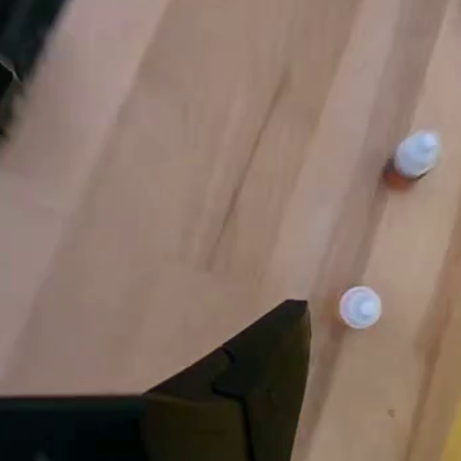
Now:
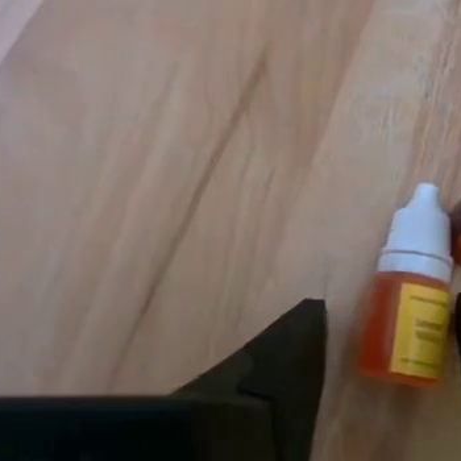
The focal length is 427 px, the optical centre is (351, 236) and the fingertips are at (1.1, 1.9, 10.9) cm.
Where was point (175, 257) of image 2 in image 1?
[245, 182]
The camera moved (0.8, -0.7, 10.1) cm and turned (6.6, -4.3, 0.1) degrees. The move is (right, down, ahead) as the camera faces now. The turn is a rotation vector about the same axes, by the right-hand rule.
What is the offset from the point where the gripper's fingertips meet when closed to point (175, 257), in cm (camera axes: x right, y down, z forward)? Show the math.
Match in image 1: (245, 182)
Lens distortion: small
With the camera's turn undone = (245, 182) rotated by (-6.6, 4.3, -0.1) degrees = (279, 232)
Shift in x = 279 - 175 = 104 px
Pixels from centre = 279 - 351 = -72 px
Depth = (focal length · move right - pixels from centre · move ahead) / shift = (427 · 0.8 - (-72) · 10.1) / 104 = (341.6 - (-727.2)) / 104 = 1068.8 / 104 = 10.3 cm
Right of the camera = (x - centre x) · depth / focal length = (175 - 351) · 10.3 / 427 = -4.2 cm
Down from the camera = (y - centre y) · depth / focal length = (257 - 236) · 10.3 / 427 = 0.5 cm
From the fingertips = (right, down, depth) - fingertips = (-4.2, 0.5, 10.3) - (1.1, 1.9, 10.9) = (-5.3, -1.4, -0.6) cm
Would closing now pinch that exact spot? no
